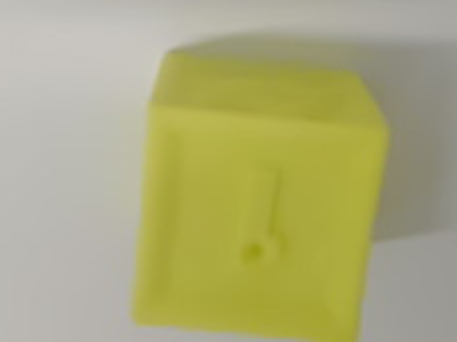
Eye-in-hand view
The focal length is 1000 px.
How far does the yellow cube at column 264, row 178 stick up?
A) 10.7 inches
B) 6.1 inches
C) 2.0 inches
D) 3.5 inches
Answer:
C) 2.0 inches
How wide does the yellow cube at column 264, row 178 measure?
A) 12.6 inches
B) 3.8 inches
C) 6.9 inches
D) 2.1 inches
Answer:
D) 2.1 inches
